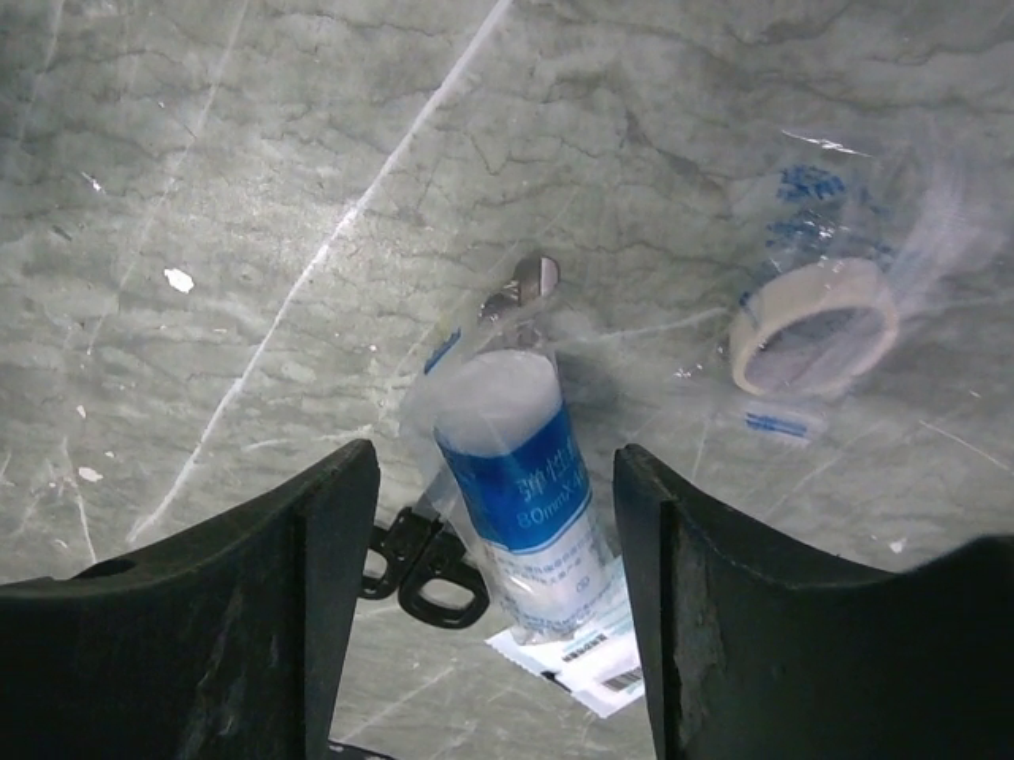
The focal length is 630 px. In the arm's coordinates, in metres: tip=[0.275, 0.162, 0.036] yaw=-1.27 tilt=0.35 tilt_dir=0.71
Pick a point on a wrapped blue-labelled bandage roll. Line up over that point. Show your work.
Wrapped blue-labelled bandage roll: pixel (531, 483)
Where the gripper would land: (505, 445)
Gap right in the image ~ 0.007 m
Gap up in the image ~ -0.005 m
Image right, in the arm's axes = (cos(yaw), sin(yaw)) = (cos(-1.27), sin(-1.27)) = (0.296, -0.955)
Image up, in the arm's axes = (-sin(yaw), cos(yaw)) = (0.955, 0.296)
Move = gap right * image right + gap up * image up = 0.007 * (0.296, -0.955) + (-0.005) * (0.955, 0.296) = (-0.003, -0.008) m
Goal = tip + move = (0.275, 0.162) + (-0.003, -0.008) = (0.272, 0.154) m
Distance to move = sqrt((-0.003)**2 + (-0.008)**2) = 0.009 m
Lined up to begin with (within 0.02 m)? 0.009 < 0.02, so yes
